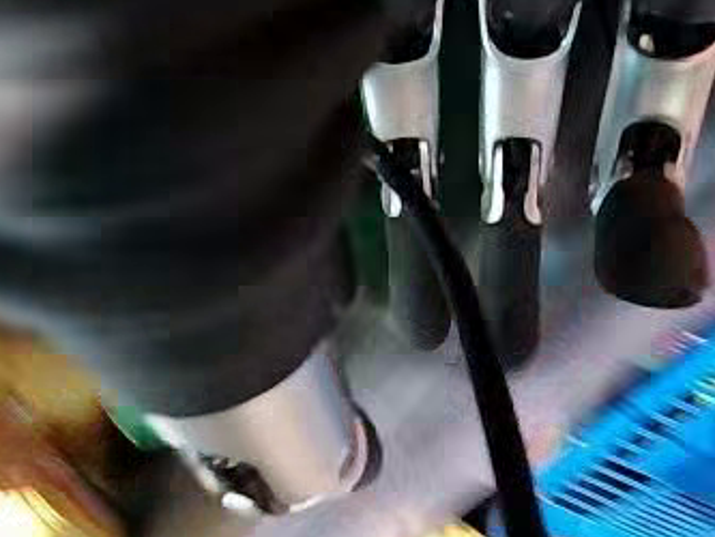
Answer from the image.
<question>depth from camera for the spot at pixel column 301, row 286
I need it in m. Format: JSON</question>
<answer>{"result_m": 0.086}</answer>
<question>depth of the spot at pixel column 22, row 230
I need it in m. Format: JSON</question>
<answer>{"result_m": 0.069}</answer>
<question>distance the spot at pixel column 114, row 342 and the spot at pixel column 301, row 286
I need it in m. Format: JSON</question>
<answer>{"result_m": 0.023}</answer>
